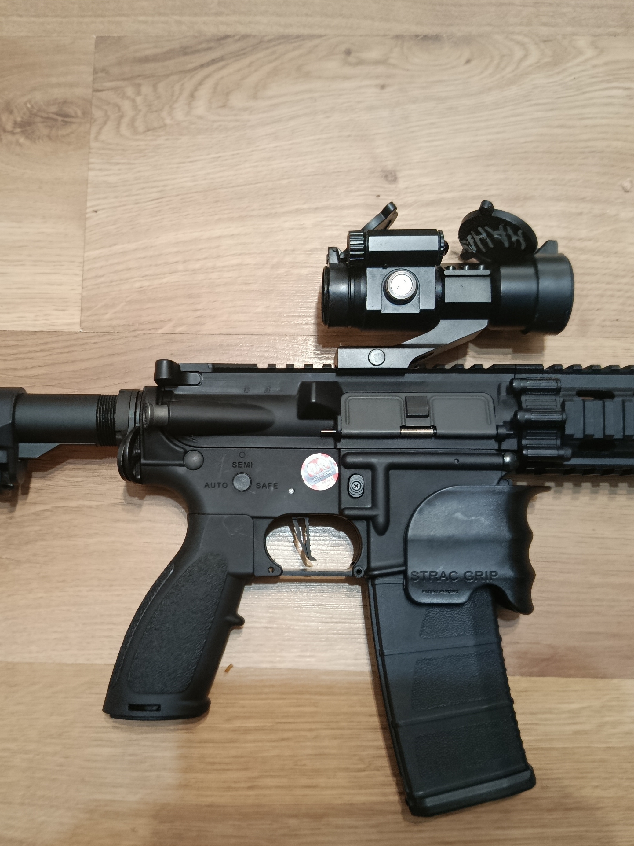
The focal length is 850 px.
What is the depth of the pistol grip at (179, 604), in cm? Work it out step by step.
Edges: (228, 515), (148, 719)
Physical size ~ 11.7 cm
Size in pixels = sqrt((228 - 148)**2 + (719 - 515)**2) = 219 px
Depth = focal length * physical size / size in pixels = 850 * 11.7 / 219 = 45.4 cm
